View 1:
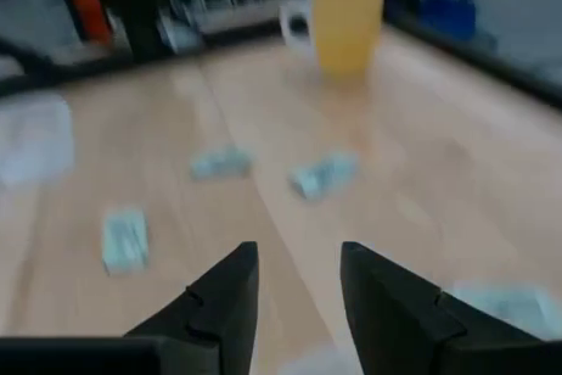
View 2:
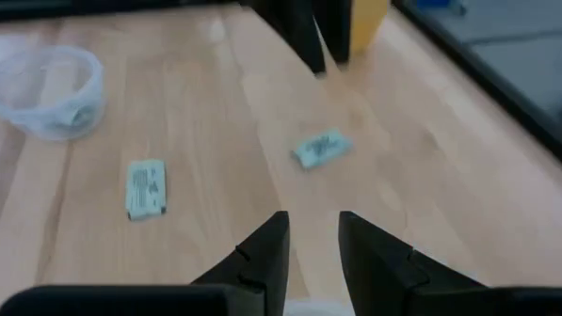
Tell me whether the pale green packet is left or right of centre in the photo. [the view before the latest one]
Left
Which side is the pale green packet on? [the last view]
Left
